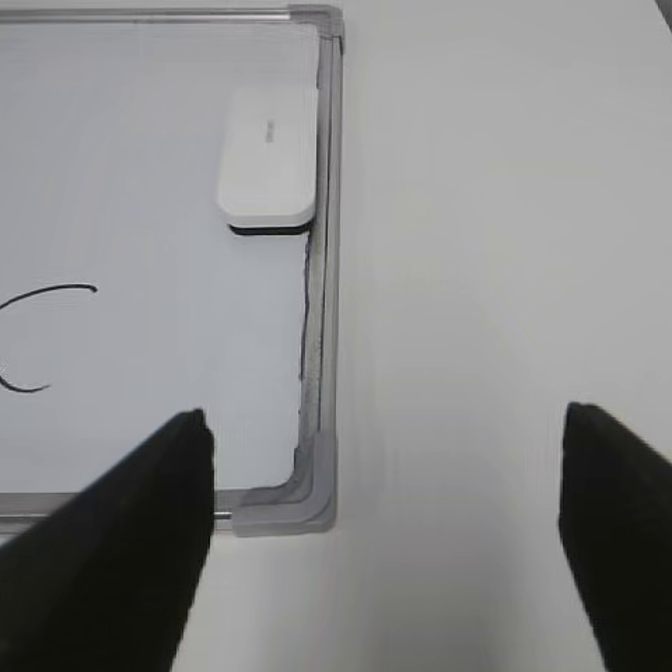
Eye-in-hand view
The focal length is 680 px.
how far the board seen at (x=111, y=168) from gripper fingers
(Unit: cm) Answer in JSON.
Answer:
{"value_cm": 42.3}
